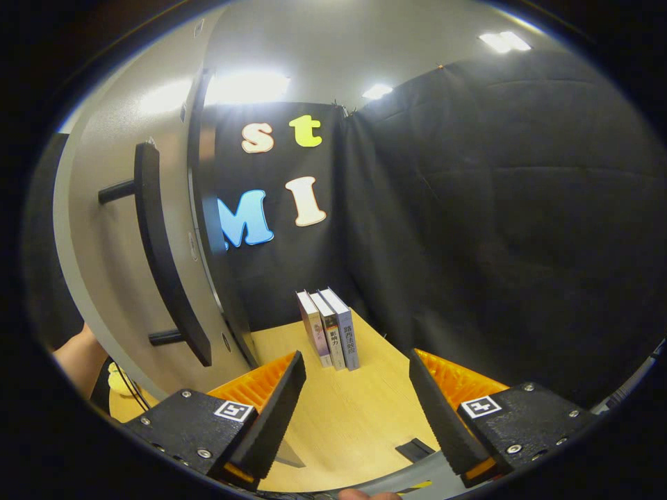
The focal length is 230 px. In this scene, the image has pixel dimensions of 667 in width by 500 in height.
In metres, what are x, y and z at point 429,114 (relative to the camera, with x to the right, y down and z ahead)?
(0.379, -0.642, 0.687)

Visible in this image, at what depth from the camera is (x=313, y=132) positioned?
1167mm

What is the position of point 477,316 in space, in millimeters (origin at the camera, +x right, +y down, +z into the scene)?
(524, 277, 652)

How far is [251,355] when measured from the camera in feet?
1.464

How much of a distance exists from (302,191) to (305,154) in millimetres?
269

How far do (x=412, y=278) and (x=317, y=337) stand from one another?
558 mm

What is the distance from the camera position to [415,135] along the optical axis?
0.782 metres

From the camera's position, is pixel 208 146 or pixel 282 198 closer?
pixel 208 146

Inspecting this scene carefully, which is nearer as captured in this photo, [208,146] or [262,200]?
[208,146]

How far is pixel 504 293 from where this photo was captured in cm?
55.5

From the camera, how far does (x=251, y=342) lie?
1.839 feet

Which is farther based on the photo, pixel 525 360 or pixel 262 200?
pixel 262 200

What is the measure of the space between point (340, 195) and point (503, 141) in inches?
33.83

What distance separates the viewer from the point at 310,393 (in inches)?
18.79

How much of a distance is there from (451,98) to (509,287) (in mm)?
831

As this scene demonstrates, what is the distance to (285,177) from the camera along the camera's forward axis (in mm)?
1072

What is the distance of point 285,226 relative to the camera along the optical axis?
1.035 m

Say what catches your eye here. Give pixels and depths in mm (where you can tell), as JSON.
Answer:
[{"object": "open cabinet door", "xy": [106, 229]}, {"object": "wooden table", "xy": [359, 410], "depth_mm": 407}]
